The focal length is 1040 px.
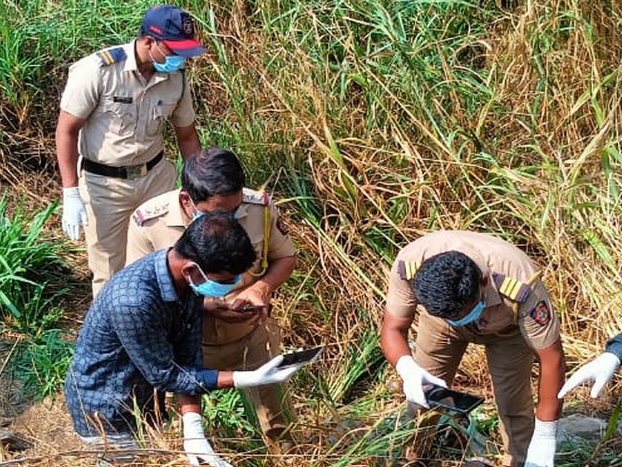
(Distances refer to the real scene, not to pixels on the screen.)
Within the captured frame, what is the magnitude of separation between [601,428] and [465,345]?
2.85 feet

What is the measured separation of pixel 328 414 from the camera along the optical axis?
13.7 feet

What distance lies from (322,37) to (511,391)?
2.85 meters

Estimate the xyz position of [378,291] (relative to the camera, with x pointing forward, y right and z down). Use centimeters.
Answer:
(526, 34, 29)

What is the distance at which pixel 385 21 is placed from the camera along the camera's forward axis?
6.01m

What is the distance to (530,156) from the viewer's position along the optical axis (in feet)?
18.2

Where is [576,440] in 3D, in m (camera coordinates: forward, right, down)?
(4.44, 1.14, 0.89)

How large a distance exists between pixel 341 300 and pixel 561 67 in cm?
176

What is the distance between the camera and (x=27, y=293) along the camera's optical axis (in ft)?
18.5

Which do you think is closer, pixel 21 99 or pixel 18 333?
pixel 18 333

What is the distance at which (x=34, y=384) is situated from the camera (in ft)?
17.0

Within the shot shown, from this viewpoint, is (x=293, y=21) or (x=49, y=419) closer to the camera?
(x=49, y=419)

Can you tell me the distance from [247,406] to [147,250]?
70cm

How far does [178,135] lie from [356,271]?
3.76 feet

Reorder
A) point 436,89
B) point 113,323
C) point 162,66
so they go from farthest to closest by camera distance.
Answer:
point 436,89 > point 162,66 > point 113,323

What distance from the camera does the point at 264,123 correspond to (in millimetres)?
5855

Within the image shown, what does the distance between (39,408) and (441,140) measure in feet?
8.07

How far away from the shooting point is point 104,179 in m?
4.82

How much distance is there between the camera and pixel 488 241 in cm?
371

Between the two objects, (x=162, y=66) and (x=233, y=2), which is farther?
(x=233, y=2)

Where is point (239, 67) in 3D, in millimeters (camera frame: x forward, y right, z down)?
(6264, -432, -997)

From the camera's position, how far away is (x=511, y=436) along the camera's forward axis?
4.17 metres

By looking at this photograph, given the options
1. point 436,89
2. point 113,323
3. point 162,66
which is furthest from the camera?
point 436,89
